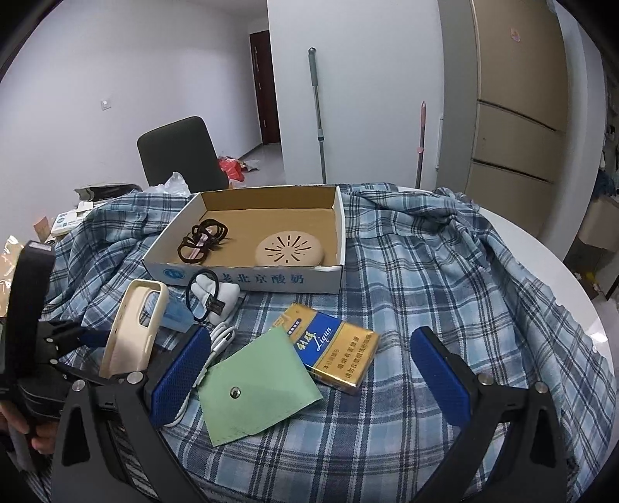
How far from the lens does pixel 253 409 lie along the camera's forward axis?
0.464 ft

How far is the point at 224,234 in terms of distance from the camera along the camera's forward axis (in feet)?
1.038

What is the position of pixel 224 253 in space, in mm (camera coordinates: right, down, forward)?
(-113, -7, 308)

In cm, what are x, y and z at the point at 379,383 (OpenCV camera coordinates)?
(5.6, 9.9, 16.5)

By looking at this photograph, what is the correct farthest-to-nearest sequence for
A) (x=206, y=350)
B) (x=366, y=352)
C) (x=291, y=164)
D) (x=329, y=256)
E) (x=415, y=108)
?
(x=291, y=164) → (x=415, y=108) → (x=329, y=256) → (x=366, y=352) → (x=206, y=350)

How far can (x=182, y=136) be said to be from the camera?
34.00 inches

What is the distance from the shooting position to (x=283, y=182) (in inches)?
96.82

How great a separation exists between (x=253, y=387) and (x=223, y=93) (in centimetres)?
345.3

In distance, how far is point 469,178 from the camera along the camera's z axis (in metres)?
0.773

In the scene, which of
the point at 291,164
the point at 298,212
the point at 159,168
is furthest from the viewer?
the point at 291,164

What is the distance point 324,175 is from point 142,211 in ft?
3.932

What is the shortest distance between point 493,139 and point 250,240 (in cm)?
96.0

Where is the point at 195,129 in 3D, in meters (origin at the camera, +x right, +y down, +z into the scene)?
(-0.514, -0.590, 0.884)

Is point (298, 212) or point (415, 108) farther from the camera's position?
point (415, 108)

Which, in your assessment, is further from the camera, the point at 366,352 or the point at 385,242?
the point at 385,242

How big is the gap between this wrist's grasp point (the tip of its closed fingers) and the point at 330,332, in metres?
0.067

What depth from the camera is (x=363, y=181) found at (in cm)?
136.7

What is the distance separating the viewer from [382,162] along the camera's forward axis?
1.266 metres

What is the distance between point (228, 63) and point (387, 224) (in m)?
3.582

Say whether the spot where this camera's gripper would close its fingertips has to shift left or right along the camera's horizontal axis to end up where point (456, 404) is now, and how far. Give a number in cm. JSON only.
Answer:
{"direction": "right", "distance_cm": 5.1}

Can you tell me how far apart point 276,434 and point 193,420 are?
7.0 centimetres

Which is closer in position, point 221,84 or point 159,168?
point 159,168

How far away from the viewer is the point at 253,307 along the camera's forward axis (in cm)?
23.8

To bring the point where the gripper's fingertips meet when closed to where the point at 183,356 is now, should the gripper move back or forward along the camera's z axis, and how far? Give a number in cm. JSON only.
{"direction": "back", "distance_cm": 5.1}

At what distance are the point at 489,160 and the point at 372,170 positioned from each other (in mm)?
726

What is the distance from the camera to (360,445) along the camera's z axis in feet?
0.418

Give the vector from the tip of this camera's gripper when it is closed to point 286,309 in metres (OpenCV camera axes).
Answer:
(-0.023, 0.014, 0.106)
